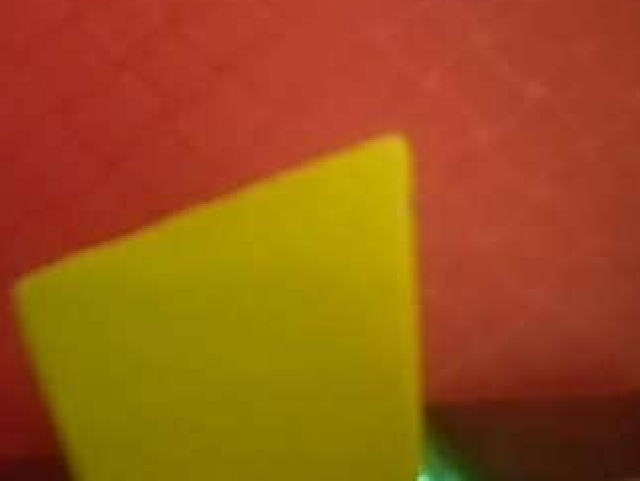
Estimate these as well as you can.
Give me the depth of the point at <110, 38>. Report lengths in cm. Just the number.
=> 7.2
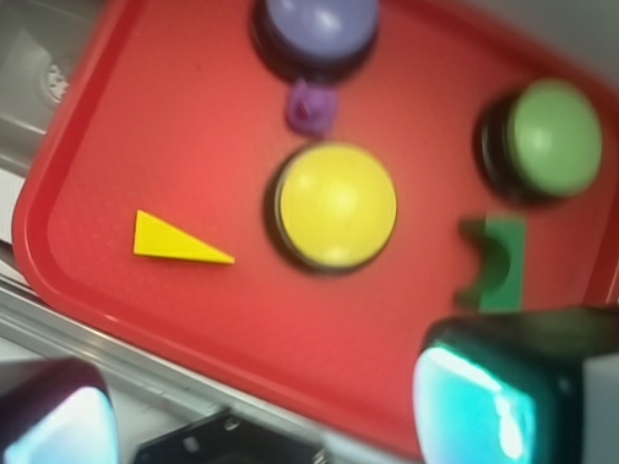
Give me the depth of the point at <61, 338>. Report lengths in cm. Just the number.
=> 23.5
